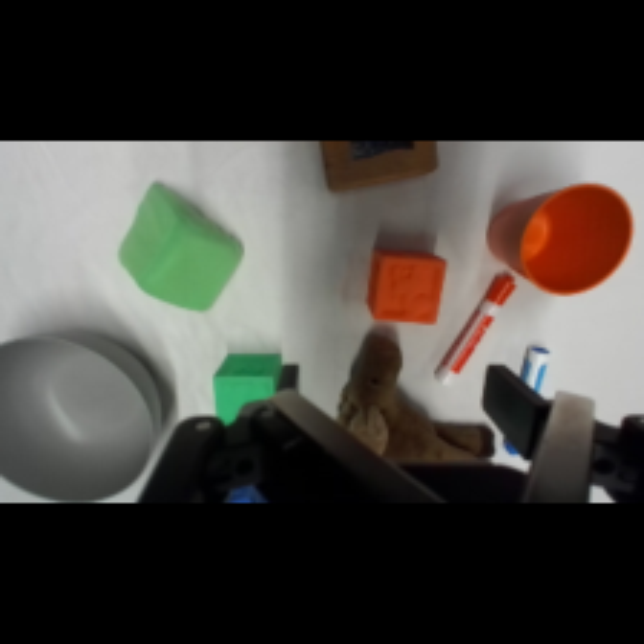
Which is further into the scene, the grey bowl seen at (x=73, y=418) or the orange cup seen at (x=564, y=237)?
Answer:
grey bowl
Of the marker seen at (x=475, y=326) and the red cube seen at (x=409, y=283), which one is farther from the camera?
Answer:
marker
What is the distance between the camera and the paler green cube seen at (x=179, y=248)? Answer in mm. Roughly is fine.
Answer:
289
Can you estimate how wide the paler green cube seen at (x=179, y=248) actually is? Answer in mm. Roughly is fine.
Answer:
94
